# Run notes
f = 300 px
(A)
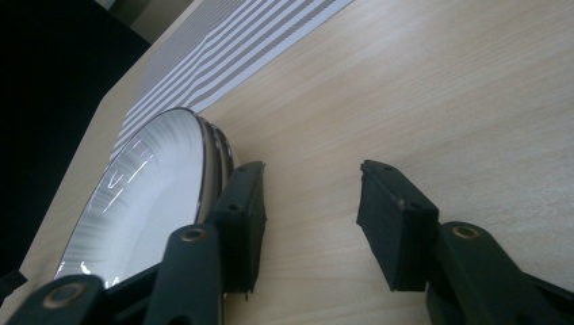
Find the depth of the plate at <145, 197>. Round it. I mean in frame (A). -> 25 cm
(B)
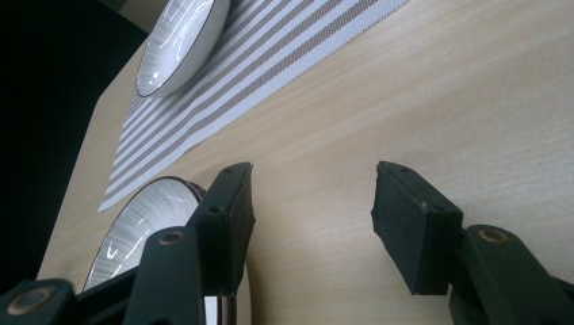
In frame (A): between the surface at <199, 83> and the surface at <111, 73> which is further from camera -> The surface at <111, 73>
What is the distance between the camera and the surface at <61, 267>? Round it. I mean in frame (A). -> 23 cm
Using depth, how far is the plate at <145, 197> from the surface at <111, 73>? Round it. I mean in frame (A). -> 149 cm
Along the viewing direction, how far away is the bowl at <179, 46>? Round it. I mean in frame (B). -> 38 cm
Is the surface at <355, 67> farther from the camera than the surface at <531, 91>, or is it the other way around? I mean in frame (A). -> The surface at <355, 67>
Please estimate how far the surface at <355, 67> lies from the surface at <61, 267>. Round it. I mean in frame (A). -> 26 cm
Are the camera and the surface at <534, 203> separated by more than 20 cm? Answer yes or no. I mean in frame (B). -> No
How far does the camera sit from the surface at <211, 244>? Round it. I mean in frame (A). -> 6 cm
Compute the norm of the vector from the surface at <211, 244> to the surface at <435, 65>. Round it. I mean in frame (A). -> 14 cm
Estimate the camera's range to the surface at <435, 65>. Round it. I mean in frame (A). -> 15 cm
